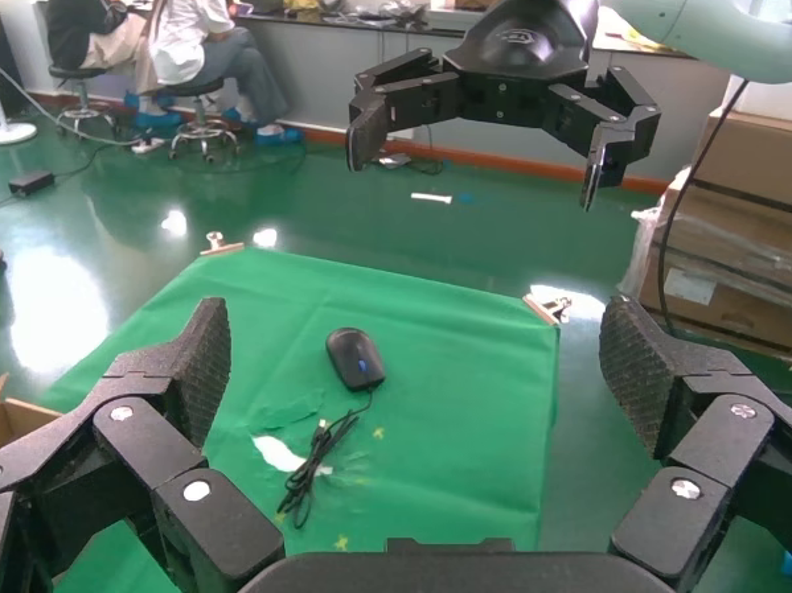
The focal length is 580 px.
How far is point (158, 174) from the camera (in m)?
2.747
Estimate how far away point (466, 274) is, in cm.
219.2
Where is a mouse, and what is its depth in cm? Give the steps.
Location: (353, 354)
Edge pixels: (343, 328), (369, 390)
Apparent size = sqrt((369 - 343)^2 + (390 - 328)^2) = 67 px
True size ≈ 8.8 cm
Depth = focal length * true size / apparent size = 580 * 8.8 / 67 = 76.2 cm
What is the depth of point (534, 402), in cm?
71.1
